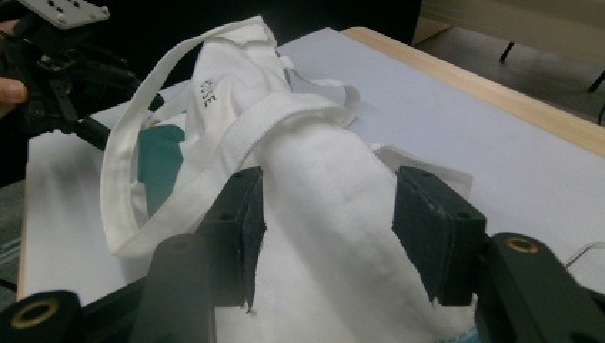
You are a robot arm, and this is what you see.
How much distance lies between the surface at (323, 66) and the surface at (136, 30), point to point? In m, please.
approx. 0.559 m

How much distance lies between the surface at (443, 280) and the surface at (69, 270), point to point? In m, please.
approx. 0.320 m

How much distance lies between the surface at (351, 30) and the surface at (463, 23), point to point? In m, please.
approx. 1.062 m

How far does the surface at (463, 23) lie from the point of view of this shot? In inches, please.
approx. 53.6 in

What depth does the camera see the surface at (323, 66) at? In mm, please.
approx. 475 mm

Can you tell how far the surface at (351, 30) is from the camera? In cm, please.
approx. 58.8 cm

